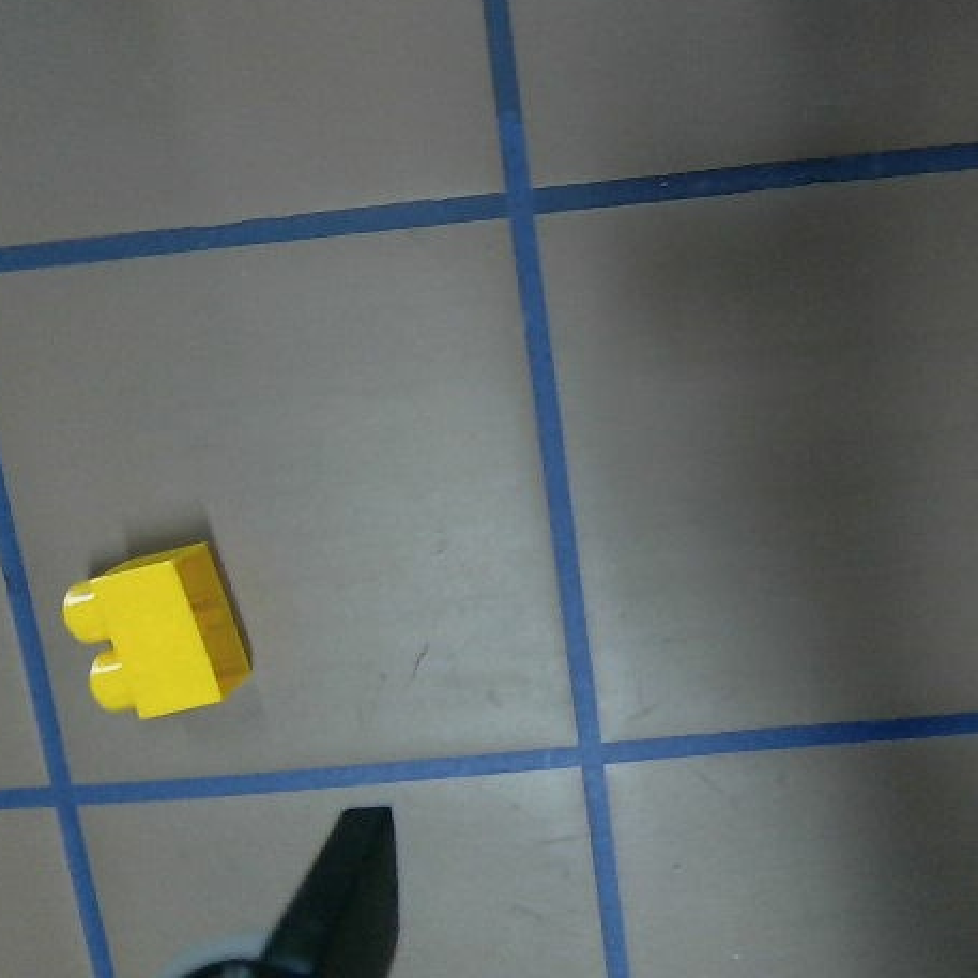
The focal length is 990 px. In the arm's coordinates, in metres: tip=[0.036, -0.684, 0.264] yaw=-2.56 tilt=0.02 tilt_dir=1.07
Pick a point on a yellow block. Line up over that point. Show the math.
Yellow block: pixel (178, 658)
Spot straight below the gripper: (670, 527)
Offset right in the picture ≈ -0.200 m
Offset up in the picture ≈ -0.046 m
Picture right, in the arm's axes = (cos(yaw), sin(yaw)) = (cos(-2.56), sin(-2.56)) = (-0.836, -0.549)
Picture up, in the arm's axes = (-sin(yaw), cos(yaw)) = (0.549, -0.836)
Move = offset right × picture right + offset up × picture up = -0.200 × (-0.836, -0.549) + (-0.046) × (0.549, -0.836) = (0.142, 0.148) m
Goal = tip + move = (0.036, -0.684) + (0.142, 0.148) = (0.178, -0.536) m
Distance to move = √(0.142² + 0.148²) = 0.205 m
Already lined up (within 0.02 m)? 0.205 ≥ 0.02, so no
